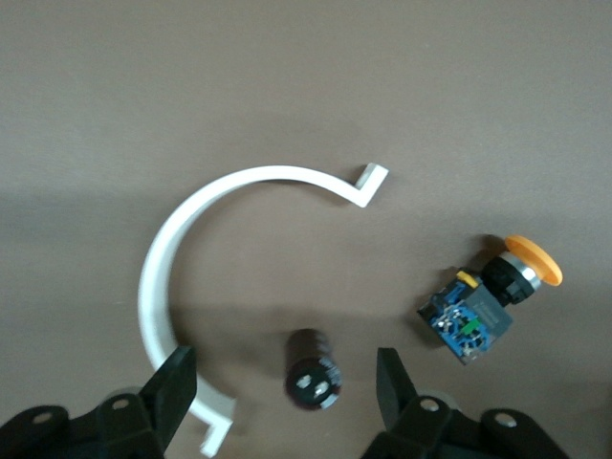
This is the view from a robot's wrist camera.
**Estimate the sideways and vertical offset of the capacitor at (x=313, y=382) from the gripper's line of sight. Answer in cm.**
right by 1.2 cm / down by 1.6 cm

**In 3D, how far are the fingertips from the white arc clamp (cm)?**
approx. 7.9 cm

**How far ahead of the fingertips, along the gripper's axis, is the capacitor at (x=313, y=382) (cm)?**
approx. 2.3 cm

